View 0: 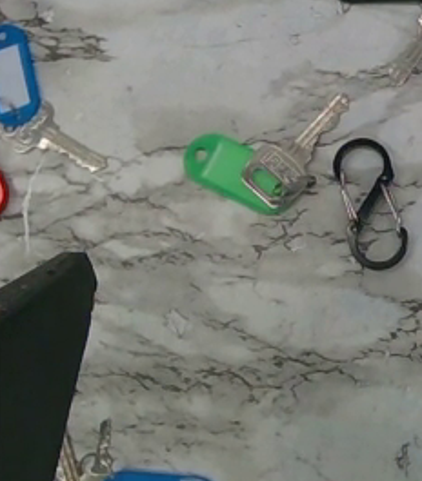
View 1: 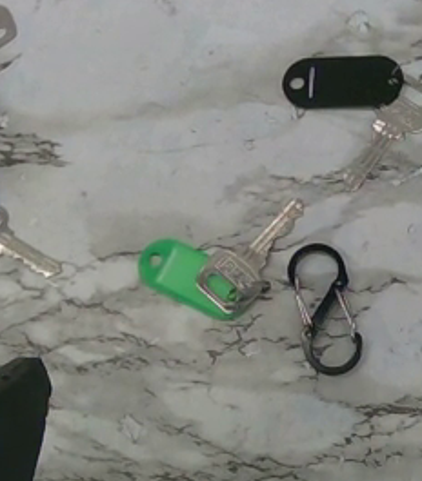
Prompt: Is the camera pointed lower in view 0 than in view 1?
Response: Yes

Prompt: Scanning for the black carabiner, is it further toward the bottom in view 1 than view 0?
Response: Yes

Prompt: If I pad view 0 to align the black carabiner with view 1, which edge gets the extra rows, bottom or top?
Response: Top

